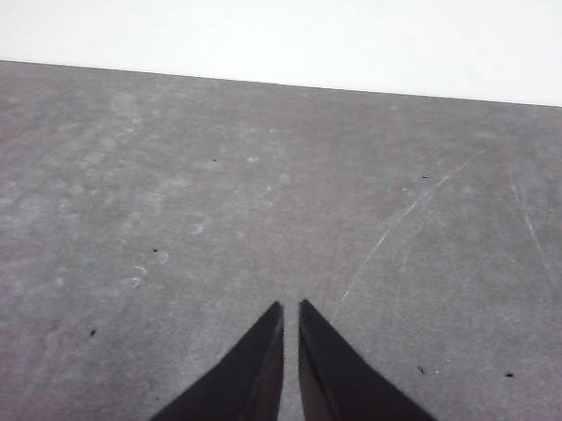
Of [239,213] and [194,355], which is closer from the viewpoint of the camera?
[194,355]

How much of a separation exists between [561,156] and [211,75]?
1.664 ft

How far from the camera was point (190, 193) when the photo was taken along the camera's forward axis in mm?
394

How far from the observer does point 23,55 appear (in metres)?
0.679

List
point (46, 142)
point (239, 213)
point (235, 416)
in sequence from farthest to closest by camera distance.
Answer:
point (46, 142) → point (239, 213) → point (235, 416)

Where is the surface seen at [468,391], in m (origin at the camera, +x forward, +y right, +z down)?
(0.237, 0.106, 0.102)

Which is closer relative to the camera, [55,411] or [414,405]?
[414,405]

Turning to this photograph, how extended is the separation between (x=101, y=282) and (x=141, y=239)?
0.052 m

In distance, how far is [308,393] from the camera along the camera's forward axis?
0.104m

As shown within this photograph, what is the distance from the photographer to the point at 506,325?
28.1cm

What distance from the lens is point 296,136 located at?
520 mm

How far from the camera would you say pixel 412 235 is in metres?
0.360

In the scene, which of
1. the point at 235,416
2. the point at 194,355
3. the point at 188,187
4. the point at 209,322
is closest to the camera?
the point at 235,416

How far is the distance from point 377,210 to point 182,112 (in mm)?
304

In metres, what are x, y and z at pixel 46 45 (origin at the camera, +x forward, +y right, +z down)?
(0.667, -0.363, -0.256)

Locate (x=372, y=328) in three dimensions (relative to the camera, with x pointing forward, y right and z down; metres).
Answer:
(0.271, 0.059, 0.076)

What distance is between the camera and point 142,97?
0.592 metres

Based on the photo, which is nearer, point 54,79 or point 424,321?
point 424,321

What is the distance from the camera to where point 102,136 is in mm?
481

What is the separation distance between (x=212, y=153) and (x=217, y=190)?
79 mm

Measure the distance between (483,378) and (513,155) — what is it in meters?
0.358

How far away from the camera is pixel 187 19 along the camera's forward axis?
0.633 metres

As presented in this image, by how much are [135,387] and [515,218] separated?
353 mm
